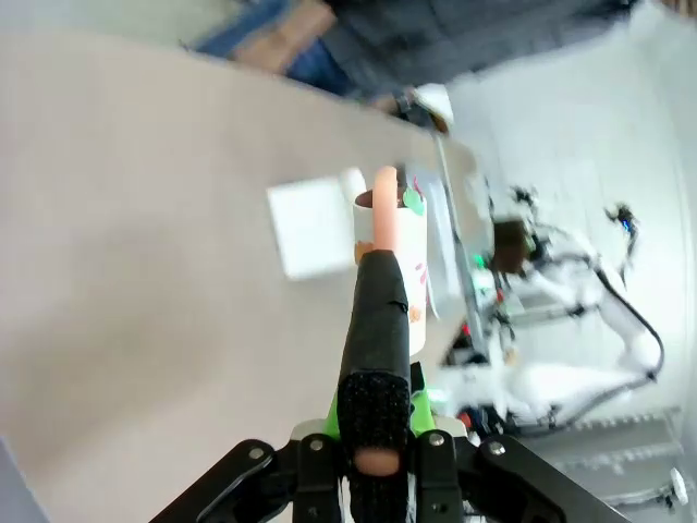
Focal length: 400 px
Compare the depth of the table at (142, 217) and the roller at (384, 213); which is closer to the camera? The roller is closest.
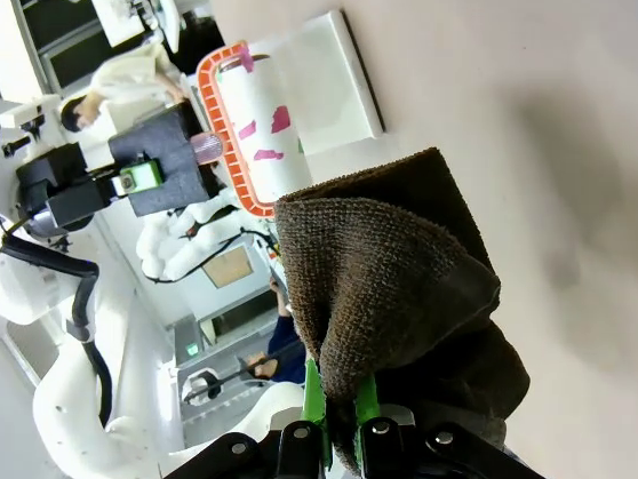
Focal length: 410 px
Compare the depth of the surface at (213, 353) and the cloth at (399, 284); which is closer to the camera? The cloth at (399, 284) is closest.
